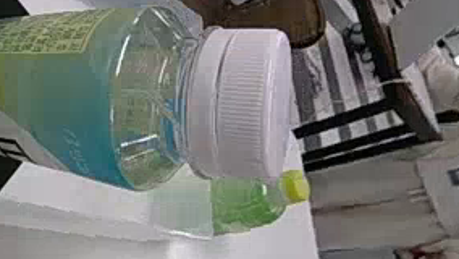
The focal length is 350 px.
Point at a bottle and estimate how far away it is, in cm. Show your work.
Location: (249, 201)
Edges: (212, 207), (307, 196)
Apparent span = sqrt((307 - 212)^2 + (207 - 196)^2) = 96 px
Physical span ≈ 9.4 cm
Distance from the camera = focal length * physical span / apparent span = 350 * 9.4 / 96 = 34.3 cm
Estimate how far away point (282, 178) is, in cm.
33.8
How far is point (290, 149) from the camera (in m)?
0.665
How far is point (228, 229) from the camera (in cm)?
35.8
